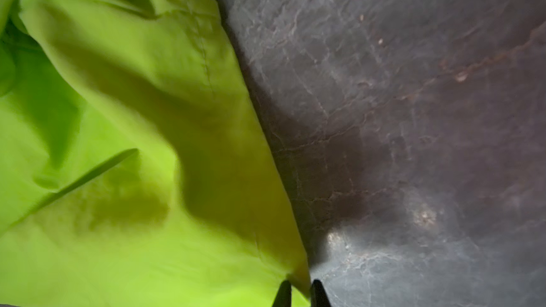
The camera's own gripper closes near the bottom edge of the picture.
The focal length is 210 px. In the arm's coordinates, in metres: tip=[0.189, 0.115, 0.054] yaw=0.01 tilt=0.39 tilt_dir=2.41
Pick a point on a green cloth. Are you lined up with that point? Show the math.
Green cloth: pixel (156, 95)
Spot straight below the gripper: (315, 242)
Error right in the picture: about -0.084 m
Error up in the picture: about 0.084 m
Picture right, in the arm's axes = (cos(yaw), sin(yaw)) = (cos(0.01), sin(0.01)) = (1.000, 0.010)
Picture up, in the arm's axes = (-sin(yaw), cos(yaw)) = (-0.010, 1.000)
Move = error right * picture right + error up * picture up = -0.084 * (1.000, 0.010) + 0.084 * (-0.010, 1.000) = (-0.085, 0.083) m
Goal = tip + move = (0.189, 0.115) + (-0.085, 0.083) = (0.104, 0.198) m
Length of the move = sqrt((-0.085)^2 + 0.083^2) = 0.119 m
Lined up (within 0.02 m)? 0.119 >= 0.02, so no
